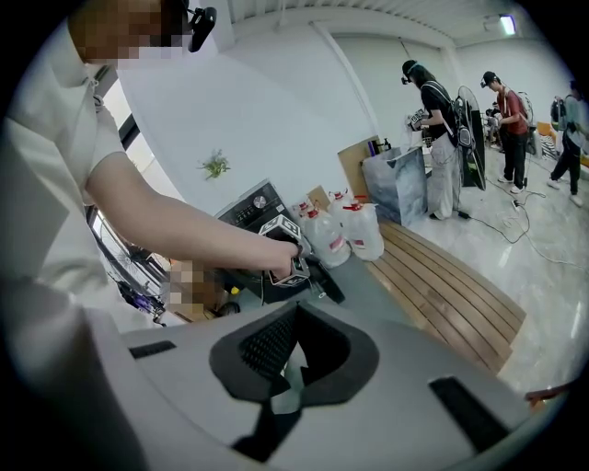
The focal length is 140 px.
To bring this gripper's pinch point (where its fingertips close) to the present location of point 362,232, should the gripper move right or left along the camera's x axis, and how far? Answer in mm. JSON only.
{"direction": "right", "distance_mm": 487}

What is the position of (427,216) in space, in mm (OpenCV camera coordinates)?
(1531, -220, 1305)

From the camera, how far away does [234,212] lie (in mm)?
734

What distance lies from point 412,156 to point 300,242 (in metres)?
1.52

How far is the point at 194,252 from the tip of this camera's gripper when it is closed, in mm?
169

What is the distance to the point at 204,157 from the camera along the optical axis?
114.7cm

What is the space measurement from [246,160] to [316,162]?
28.54 inches

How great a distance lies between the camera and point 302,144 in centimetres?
129.6

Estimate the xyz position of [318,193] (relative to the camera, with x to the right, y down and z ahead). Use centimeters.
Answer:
(23.2, -46.5, 152.3)

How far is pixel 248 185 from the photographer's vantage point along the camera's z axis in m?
1.35

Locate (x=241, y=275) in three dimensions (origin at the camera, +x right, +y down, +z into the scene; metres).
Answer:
(-0.410, 0.293, 0.957)

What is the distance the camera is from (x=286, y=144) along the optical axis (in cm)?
126.8

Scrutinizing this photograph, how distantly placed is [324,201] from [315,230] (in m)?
0.72

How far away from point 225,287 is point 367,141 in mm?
2453

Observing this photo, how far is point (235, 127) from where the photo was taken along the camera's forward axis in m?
1.10

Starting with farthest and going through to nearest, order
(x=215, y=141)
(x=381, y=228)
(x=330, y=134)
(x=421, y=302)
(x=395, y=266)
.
1. (x=381, y=228)
2. (x=330, y=134)
3. (x=215, y=141)
4. (x=395, y=266)
5. (x=421, y=302)

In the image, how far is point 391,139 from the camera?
1437 millimetres

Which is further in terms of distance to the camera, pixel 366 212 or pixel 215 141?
pixel 215 141

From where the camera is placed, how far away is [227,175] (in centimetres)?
127.0

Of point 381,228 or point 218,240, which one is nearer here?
point 218,240

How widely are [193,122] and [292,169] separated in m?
1.14

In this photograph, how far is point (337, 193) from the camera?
4.129 ft

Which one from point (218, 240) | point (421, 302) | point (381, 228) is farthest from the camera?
point (381, 228)

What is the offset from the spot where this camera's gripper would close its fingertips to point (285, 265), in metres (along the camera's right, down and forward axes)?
(-0.017, 0.007, 0.167)

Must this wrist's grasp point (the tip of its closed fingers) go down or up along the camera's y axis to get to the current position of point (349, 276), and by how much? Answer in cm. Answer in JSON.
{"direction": "down", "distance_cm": 26.6}

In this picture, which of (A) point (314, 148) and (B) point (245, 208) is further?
(A) point (314, 148)

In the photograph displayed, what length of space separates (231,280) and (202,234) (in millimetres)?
1514
